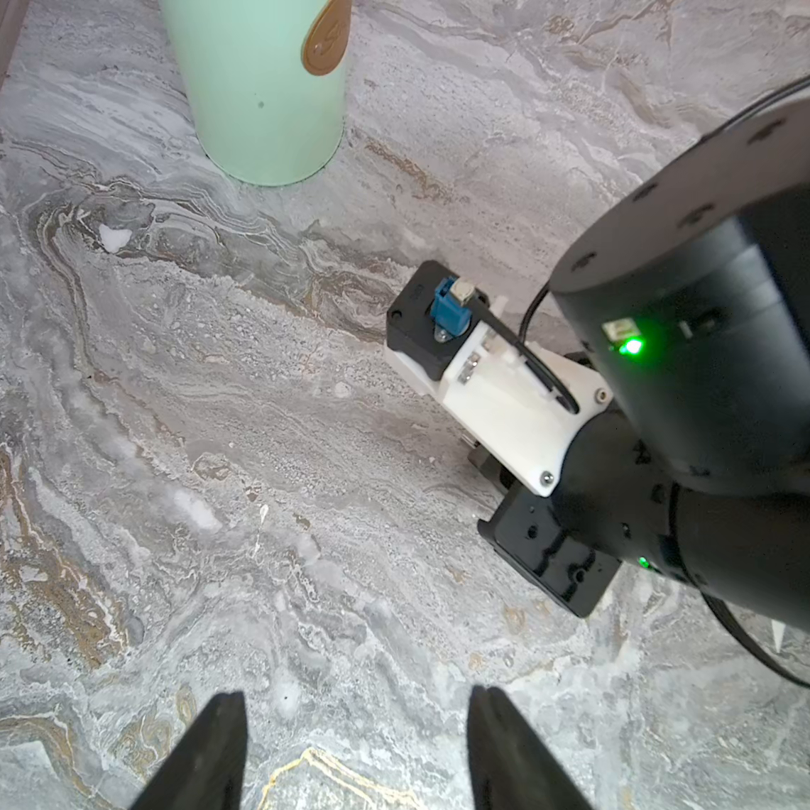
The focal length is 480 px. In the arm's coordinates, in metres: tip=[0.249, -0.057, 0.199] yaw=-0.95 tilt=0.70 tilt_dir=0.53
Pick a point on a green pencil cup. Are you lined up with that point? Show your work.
Green pencil cup: at (257, 51)
Where the gripper would land if lowered straight down: (332, 605)
Offset right in the image ≈ -0.044 m
Offset up in the image ≈ 0.261 m
Image right, in the arm's axes = (cos(yaw), sin(yaw)) = (cos(-0.95), sin(-0.95)) = (0.582, -0.813)
Image up, in the arm's axes = (-sin(yaw), cos(yaw)) = (0.813, 0.582)
Move = offset right · image right + offset up · image up = -0.044 · (0.582, -0.813) + 0.261 · (0.813, 0.582) = (0.187, 0.188) m
Target = tip + move = (0.249, -0.057) + (0.187, 0.188) = (0.436, 0.131) m
Length of the move = √(0.187² + 0.188²) = 0.265 m
Lined up (within 0.02 m)? 0.265 ≥ 0.02, so no
